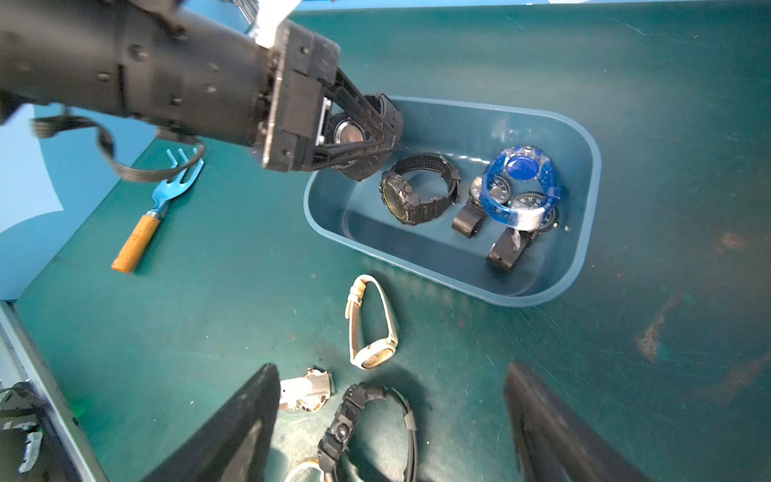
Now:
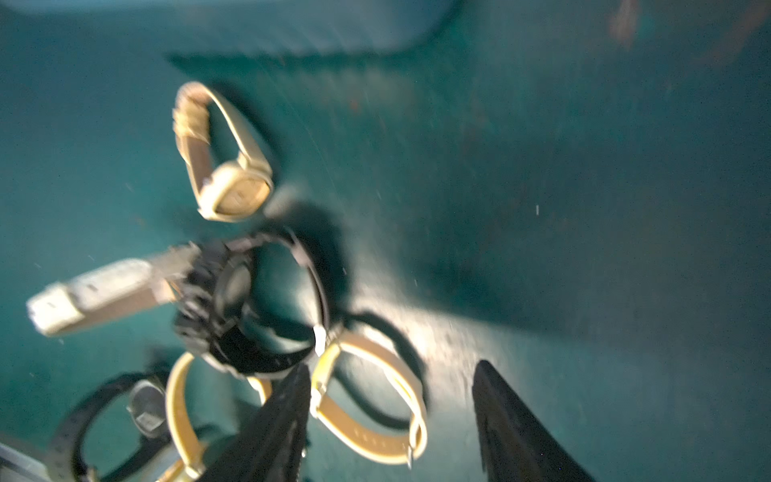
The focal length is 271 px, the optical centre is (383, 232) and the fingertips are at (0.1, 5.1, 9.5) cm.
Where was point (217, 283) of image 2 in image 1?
[357, 421]
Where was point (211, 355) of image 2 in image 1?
[331, 476]
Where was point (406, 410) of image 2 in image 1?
out of view
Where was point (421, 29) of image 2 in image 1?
[518, 305]
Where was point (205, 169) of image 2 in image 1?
[356, 327]
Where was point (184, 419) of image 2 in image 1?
out of view
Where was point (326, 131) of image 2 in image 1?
[438, 331]
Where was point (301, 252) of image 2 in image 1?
[410, 419]
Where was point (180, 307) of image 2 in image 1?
[334, 430]
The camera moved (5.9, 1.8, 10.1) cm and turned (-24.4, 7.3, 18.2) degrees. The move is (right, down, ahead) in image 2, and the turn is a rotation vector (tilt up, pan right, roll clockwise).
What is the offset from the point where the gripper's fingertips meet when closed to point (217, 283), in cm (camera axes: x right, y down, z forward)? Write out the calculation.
Same point in image 1: (357, 421)
Lens distortion: small
Corrected for the turn = (357, 421) rotated by (24.4, -7.3, -18.2) degrees = (364, 288)
Disparity in x = 364 − 217 = 147 px
Pixels from centre = 364 − 383 = -19 px
Depth = (focal length × move right − pixels from centre × move ahead) / disparity = (271 × 5.9 − (-19) × 10.1) / 147 = (1598.9 − (-191.9)) / 147 = 1790.8 / 147 = 12.2 cm
Right of the camera = (x − centre x) × depth / focal length = (217 − 383) × 12.2 / 271 = -7.5 cm
Down from the camera = (y − centre y) × depth / focal length = (283 − 232) × 12.2 / 271 = 2.3 cm
Offset = (right, down, depth) − fingertips = (-7.5, 2.3, 12.2) − (0.1, 5.1, 9.5) = (-7.6, -2.8, 2.7) cm
Between the fingers? no
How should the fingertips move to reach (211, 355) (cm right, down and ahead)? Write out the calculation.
Same point in image 1: (331, 476)
Lens distortion: small
Corrected for the turn = (331, 476) rotated by (24.4, -7.3, -18.2) degrees = (358, 329)
Disparity in x = 358 − 211 = 147 px
Pixels from centre = 358 − 383 = -25 px
Depth = (focal length × move right − pixels from centre × move ahead) / disparity = (271 × 5.9 − (-25) × 10.1) / 147 = (1598.9 − (-252.5)) / 147 = 1851.4 / 147 = 12.6 cm
Right of the camera ≈ -8.0 cm
Down from the camera ≈ 5.3 cm
Offset = (right, down, depth) − fingertips = (-8.0, 5.3, 12.6) − (0.1, 5.1, 9.5) = (-8.1, 0.2, 3.1) cm
Between the fingers? no
